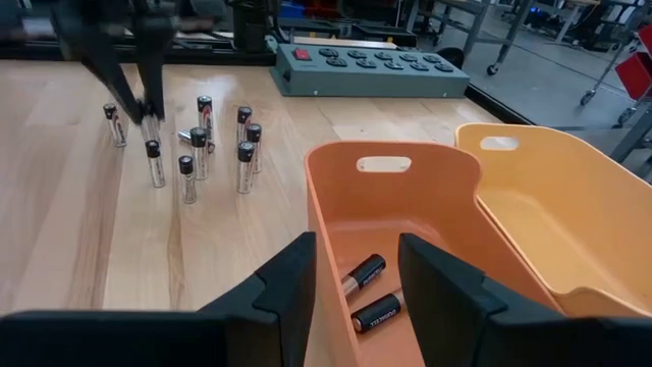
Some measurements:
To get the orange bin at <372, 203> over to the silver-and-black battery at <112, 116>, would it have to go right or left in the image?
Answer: Left.
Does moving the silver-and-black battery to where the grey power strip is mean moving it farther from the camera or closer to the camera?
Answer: Farther.
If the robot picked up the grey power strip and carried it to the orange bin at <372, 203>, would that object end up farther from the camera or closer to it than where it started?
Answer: Closer.
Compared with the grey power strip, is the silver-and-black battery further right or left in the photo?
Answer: Left.
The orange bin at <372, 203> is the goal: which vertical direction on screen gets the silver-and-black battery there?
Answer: Down.
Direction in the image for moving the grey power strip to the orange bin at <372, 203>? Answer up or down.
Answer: Down.
